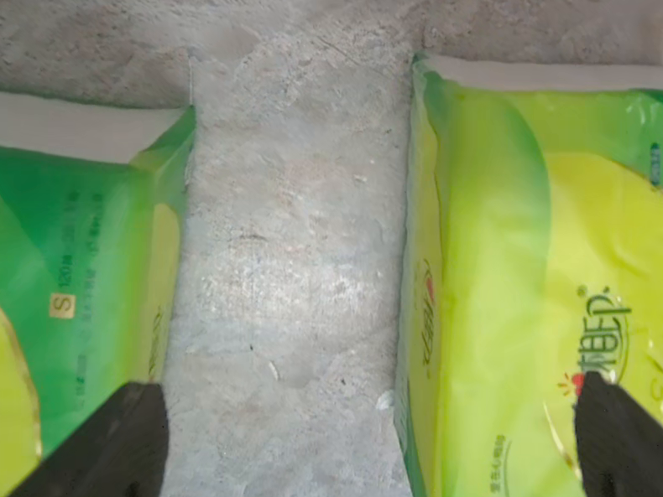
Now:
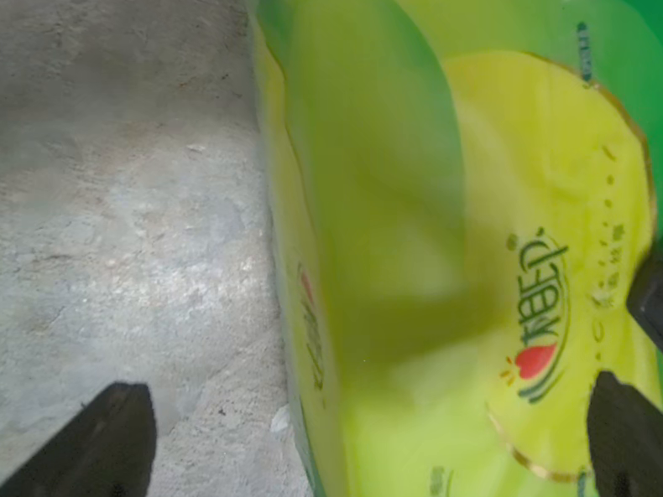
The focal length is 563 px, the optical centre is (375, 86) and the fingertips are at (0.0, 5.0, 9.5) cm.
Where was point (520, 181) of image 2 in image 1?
[593, 249]
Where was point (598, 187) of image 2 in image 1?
out of view
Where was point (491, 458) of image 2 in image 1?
[544, 449]
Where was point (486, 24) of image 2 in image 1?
[580, 134]
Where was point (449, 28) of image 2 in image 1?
[553, 132]
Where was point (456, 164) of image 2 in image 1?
[546, 227]
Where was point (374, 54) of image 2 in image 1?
[507, 142]
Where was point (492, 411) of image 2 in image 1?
[549, 412]
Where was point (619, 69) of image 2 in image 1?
out of view
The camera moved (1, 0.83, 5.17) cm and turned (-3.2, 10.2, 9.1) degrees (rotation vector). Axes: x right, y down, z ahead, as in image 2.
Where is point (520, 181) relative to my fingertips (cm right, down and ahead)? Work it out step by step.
Match in image 1: (593, 249)
Lens distortion: small, but non-square pixels can throw off triangulation
Estimated depth ~ 11.5 cm
Right of the camera = (x - centre x) * depth / focal length = (520 - 375) * 11.5 / 563 = 3.0 cm
Down from the camera = (y - centre y) * depth / focal length = (181 - 86) * 11.5 / 563 = 1.9 cm
From the fingertips = (right, down, depth) - fingertips = (3.0, 1.9, 11.5) - (0.0, 5.0, 9.5) = (3.0, -3.1, 2.0) cm
Between the fingers? no
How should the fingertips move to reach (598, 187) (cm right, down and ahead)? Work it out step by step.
Match in image 1: out of view, so can't triangulate
Estimated depth ~ 12.6 cm
Right of the camera ~ 5.0 cm
Down from the camera ~ 2.1 cm
From the fingertips = (right, down, depth) - fingertips = (5.0, 2.1, 12.6) - (0.0, 5.0, 9.5) = (5.0, -2.9, 3.1) cm
Between the fingers? no
